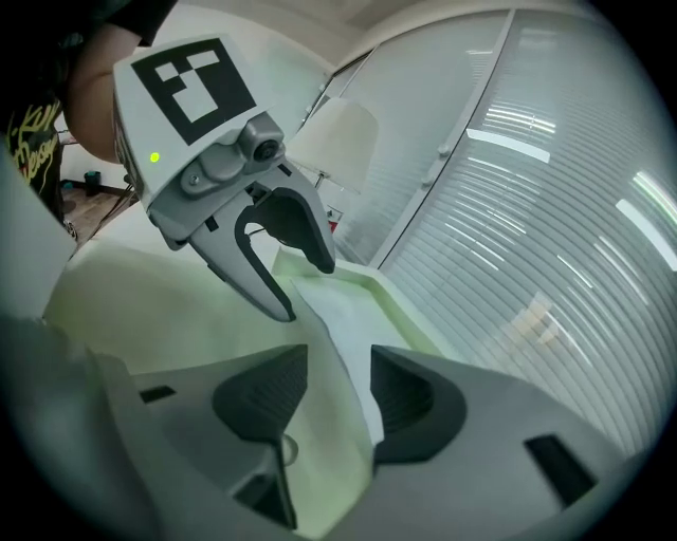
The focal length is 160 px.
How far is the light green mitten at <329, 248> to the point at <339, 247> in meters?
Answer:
I'd need a view that shows the light green mitten, and this one doesn't.
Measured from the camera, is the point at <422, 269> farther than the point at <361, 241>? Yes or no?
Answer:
no
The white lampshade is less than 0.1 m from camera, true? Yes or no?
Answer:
no
